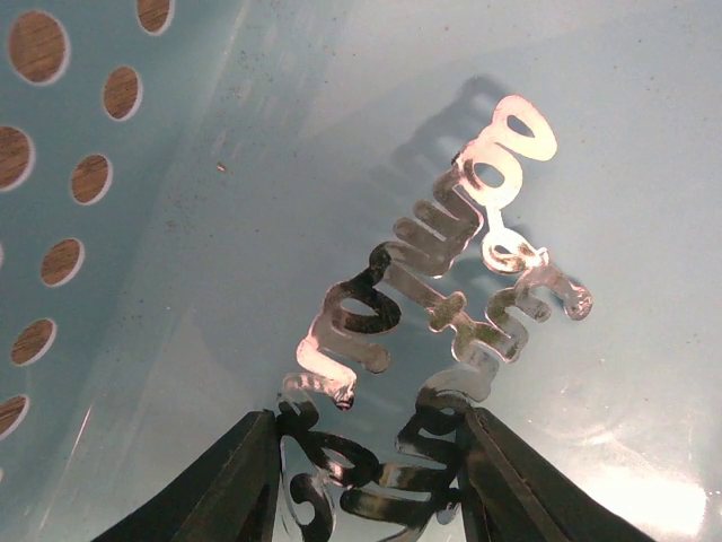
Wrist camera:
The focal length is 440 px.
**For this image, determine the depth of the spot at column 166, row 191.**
about 9.0 cm

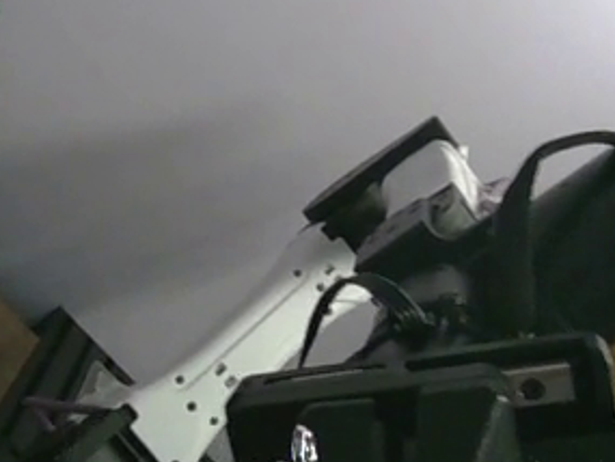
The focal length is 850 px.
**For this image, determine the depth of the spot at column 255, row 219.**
about 81.2 cm

